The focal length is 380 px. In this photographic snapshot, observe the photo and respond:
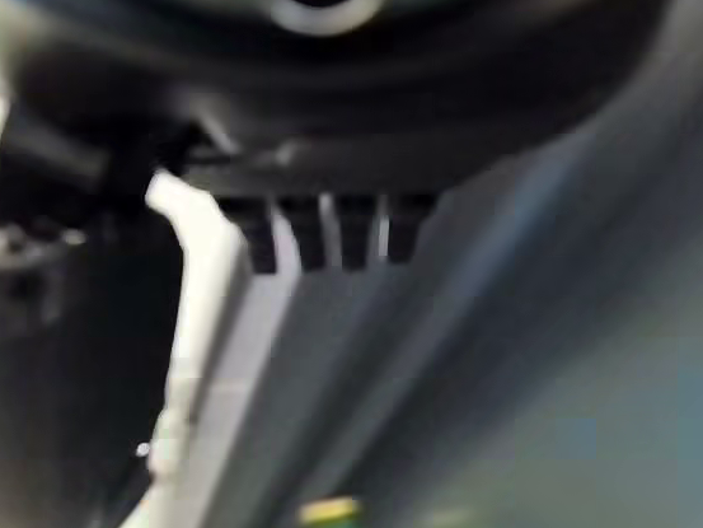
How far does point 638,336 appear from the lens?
223mm

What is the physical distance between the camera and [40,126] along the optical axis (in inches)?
2.39

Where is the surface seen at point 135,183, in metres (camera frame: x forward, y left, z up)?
(0.067, 0.037, 0.014)

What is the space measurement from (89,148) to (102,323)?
31 mm

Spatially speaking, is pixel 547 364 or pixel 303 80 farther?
pixel 547 364

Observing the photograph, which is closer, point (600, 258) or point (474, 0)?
point (474, 0)

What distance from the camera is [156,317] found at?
0.270ft

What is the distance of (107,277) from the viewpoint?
6.6 cm

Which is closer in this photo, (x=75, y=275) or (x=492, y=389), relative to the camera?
(x=75, y=275)

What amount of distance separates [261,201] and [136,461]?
79 millimetres

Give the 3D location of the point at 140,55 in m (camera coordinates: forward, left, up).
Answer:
(0.051, 0.027, 0.027)

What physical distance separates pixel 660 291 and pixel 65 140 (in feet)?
0.870

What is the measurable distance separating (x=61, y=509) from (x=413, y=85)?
0.131m

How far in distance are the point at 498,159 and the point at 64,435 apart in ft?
0.353

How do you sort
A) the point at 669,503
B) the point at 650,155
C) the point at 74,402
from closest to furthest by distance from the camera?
the point at 74,402 < the point at 650,155 < the point at 669,503

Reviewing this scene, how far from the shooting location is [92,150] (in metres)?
0.063

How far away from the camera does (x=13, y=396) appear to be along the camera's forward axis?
7.2 cm

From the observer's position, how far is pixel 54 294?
6.2 centimetres

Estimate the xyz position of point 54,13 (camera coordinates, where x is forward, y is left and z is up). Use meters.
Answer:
(0.047, 0.035, 0.030)

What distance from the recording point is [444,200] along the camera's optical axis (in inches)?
9.00

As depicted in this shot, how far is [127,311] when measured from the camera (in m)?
0.074

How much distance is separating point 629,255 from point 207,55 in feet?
0.767

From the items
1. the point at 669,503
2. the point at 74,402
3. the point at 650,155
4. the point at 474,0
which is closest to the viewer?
the point at 474,0
